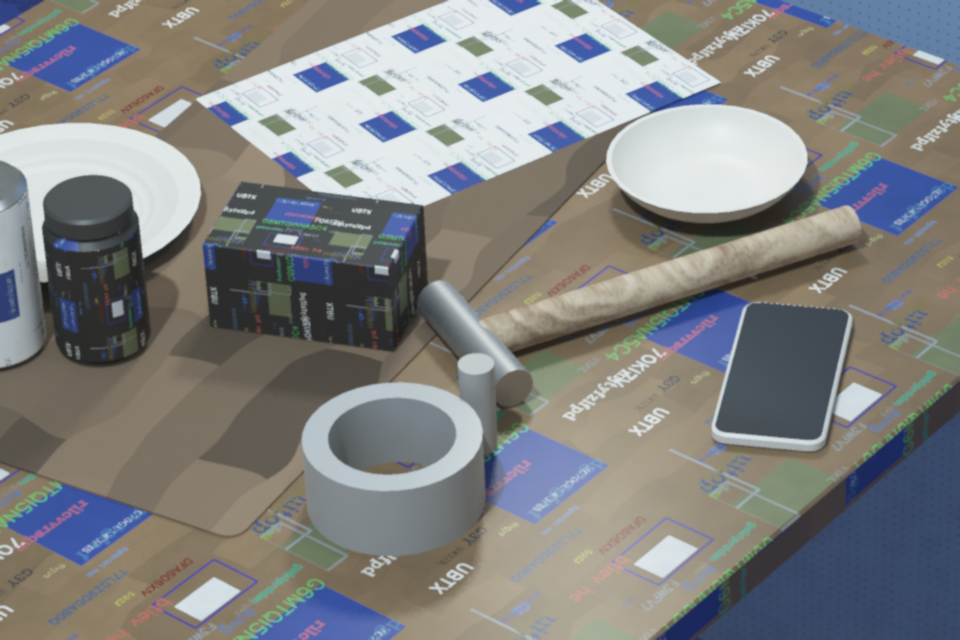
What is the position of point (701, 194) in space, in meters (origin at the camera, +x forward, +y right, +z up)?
(2.544, 0.146, 0.083)

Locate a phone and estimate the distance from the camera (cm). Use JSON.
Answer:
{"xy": [782, 377], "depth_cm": 236.5}

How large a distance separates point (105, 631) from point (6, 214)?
0.29 meters

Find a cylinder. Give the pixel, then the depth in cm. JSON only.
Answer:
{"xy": [480, 394], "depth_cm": 230.0}

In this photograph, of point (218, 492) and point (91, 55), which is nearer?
point (218, 492)

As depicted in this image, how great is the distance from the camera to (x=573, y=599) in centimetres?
221.0

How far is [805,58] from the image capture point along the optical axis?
8.820 feet

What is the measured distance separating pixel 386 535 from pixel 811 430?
27.3 cm

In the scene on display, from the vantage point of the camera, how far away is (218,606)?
2217mm

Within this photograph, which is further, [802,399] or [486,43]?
[486,43]

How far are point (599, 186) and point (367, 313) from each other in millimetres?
236

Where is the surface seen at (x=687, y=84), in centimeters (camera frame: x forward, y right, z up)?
(266.3, 14.3, 16.3)

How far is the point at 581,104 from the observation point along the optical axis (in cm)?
264.7

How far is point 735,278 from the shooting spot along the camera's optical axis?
245.2 cm

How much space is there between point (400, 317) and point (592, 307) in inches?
4.75

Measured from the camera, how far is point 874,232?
2507mm

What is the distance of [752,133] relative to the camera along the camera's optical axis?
2.58 m

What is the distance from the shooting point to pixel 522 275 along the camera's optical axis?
2482mm
